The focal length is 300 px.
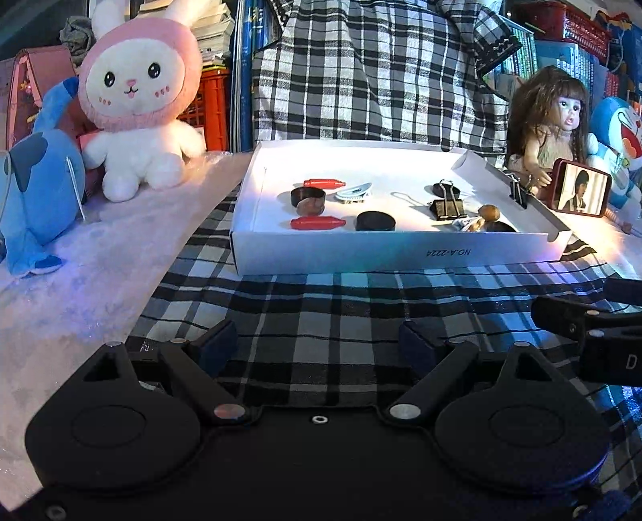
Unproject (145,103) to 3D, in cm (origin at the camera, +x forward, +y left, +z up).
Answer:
(27.5, 20.1, 17.2)

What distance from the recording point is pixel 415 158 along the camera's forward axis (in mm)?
388

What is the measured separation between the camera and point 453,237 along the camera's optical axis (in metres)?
0.20

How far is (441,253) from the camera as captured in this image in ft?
0.67

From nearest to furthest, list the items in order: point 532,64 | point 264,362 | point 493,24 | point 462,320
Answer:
point 264,362
point 462,320
point 493,24
point 532,64

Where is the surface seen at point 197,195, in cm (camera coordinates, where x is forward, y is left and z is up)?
(31.3, 13.6, 6.3)

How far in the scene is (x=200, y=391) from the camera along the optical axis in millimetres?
65

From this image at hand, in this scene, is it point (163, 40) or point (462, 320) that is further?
point (163, 40)

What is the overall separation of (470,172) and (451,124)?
0.09 m

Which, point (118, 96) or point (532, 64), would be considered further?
point (532, 64)

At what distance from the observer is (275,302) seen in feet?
0.60

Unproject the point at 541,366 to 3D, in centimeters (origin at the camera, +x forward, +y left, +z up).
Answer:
(6.7, -6.7, -3.5)

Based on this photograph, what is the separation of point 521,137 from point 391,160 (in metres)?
0.25

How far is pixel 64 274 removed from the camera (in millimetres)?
192

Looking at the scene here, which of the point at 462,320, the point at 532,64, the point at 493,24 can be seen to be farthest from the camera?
the point at 532,64

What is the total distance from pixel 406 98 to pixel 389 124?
5.0 centimetres

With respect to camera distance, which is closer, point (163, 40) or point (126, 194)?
point (163, 40)

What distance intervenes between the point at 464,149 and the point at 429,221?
20.3 cm

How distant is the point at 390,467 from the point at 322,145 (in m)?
0.38

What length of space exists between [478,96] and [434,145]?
0.13 meters

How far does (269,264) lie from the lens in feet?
0.65

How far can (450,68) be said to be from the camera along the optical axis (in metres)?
0.37

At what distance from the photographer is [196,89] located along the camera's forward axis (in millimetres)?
317
